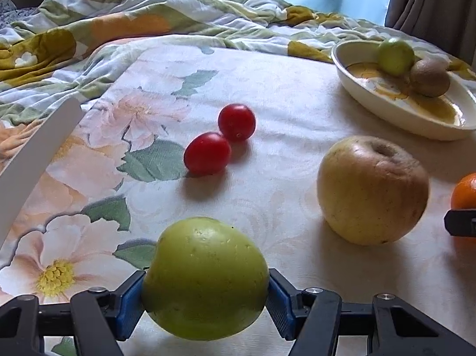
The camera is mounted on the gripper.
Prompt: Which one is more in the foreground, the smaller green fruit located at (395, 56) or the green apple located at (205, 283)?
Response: the green apple

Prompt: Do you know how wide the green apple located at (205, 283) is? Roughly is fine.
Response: 5 cm

